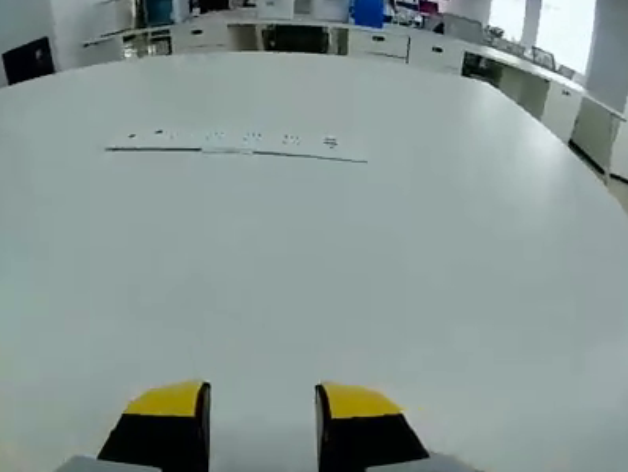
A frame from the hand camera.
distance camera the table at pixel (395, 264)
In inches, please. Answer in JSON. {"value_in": 8.7}
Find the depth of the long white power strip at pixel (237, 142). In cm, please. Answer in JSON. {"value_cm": 34.1}
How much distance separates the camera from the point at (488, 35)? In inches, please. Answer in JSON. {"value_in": 154.8}
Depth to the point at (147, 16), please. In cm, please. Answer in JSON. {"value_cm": 178.7}
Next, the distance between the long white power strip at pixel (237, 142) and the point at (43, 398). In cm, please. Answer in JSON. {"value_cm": 29.8}
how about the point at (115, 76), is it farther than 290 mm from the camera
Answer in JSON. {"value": true}
